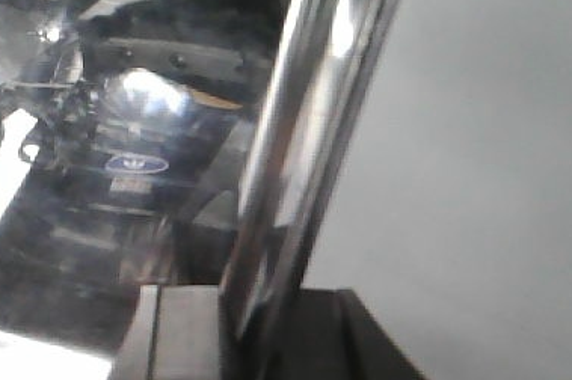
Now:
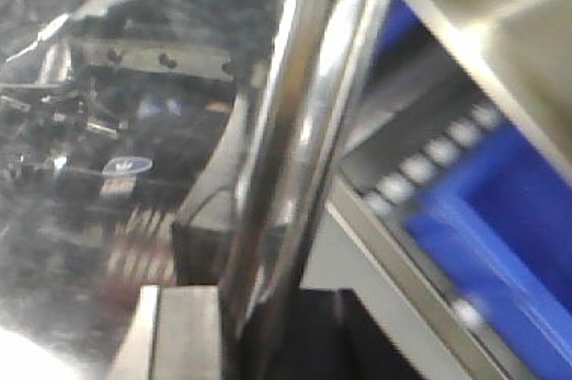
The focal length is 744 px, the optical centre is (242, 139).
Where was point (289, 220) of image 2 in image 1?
[290, 221]
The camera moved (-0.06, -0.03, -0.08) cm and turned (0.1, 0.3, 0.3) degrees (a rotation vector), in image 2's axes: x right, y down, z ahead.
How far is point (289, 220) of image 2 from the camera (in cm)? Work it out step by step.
In image 1: (290, 221)
Lens distortion: small
With the camera's turn undone = (290, 221) rotated by (-0.1, -0.3, -0.3) degrees = (287, 222)
Parallax in x = 287 - 289 = -2 px, too small to triangulate
Depth by eye ≈ 11.0 cm
